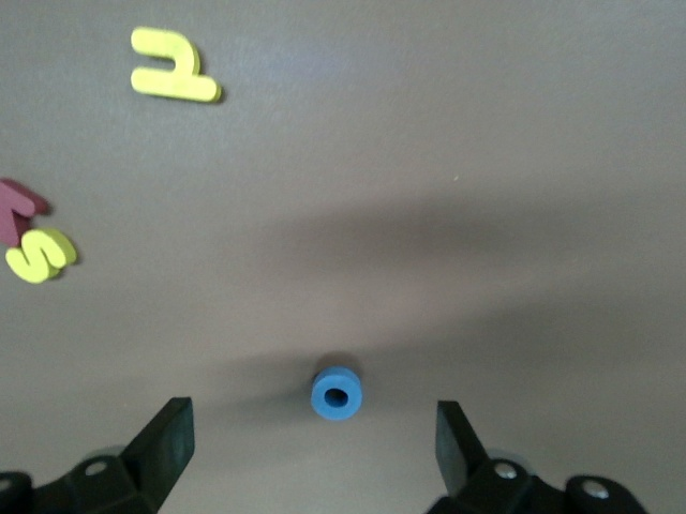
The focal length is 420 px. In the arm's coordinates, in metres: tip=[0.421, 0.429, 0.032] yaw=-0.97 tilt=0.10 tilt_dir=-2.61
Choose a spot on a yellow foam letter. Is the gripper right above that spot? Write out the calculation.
Yellow foam letter: pixel (46, 252)
Where the gripper would land: (322, 367)
Gap right in the picture ~ -0.120 m
Gap up in the picture ~ 0.059 m
Picture right, in the arm's axes = (cos(yaw), sin(yaw)) = (cos(-0.97), sin(-0.97)) = (0.565, -0.825)
Picture up, in the arm's axes = (-sin(yaw), cos(yaw)) = (0.825, 0.565)
Move = gap right * picture right + gap up * picture up = -0.120 * (0.565, -0.825) + 0.059 * (0.825, 0.565) = (-0.019, 0.132) m
Goal = tip + move = (0.421, 0.429) + (-0.019, 0.132) = (0.402, 0.561) m
Length of the move = sqrt((-0.019)**2 + 0.132**2) = 0.133 m
Lined up (within 0.02 m)? 0.133 >= 0.02, so no
